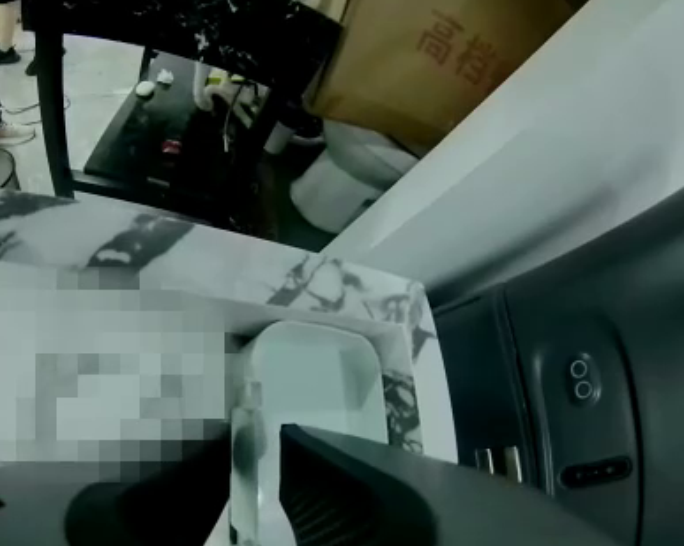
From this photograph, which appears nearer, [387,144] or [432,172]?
[432,172]

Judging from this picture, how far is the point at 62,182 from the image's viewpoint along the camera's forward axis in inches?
16.06

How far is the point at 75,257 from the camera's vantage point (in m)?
0.054

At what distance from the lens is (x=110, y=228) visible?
65mm

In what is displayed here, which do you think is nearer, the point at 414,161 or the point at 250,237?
the point at 250,237

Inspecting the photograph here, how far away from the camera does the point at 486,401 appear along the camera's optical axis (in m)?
0.366

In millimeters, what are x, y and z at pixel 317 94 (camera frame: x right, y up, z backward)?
(-29, 331, -457)

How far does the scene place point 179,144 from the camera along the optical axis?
0.659m

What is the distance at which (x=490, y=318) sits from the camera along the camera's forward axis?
0.414m

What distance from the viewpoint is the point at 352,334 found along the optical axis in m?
0.137

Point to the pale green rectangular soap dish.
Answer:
(319, 375)

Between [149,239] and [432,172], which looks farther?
[432,172]

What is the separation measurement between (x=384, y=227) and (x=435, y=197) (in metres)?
0.118

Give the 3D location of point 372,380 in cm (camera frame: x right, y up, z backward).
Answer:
(1.8, -5.7, -14.0)

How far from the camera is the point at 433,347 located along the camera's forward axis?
0.147 m

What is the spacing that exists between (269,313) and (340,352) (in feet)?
0.186

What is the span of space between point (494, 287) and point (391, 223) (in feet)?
0.699

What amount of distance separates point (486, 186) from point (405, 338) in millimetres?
410
